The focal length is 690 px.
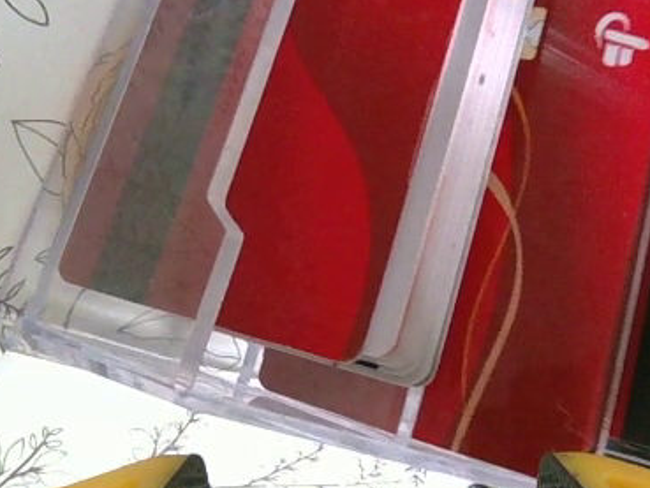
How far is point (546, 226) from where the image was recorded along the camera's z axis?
4.29 inches

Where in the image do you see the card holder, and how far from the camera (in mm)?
[295,145], 106 mm

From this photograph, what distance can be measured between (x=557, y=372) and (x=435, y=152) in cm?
3.9

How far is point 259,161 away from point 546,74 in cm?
5.1

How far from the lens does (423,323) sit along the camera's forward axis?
0.319ft

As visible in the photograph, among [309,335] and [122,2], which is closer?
[309,335]

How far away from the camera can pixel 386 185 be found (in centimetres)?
10.0

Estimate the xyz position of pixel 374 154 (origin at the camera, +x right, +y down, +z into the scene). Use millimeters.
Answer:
(7, -13, 102)

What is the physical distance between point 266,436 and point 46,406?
1.76 inches

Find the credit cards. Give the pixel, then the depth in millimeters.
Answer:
(356, 110), 104 millimeters

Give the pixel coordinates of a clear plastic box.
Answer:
[488, 39]

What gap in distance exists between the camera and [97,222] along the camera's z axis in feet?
0.41

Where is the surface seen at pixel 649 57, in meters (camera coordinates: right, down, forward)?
(0.053, -0.031, 0.109)

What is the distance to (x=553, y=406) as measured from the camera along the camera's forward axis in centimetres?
10.3

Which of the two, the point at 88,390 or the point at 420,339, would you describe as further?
the point at 88,390

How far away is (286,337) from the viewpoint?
99mm

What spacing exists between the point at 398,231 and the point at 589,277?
32mm

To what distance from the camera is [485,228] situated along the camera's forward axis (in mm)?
112

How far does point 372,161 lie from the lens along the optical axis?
102 millimetres
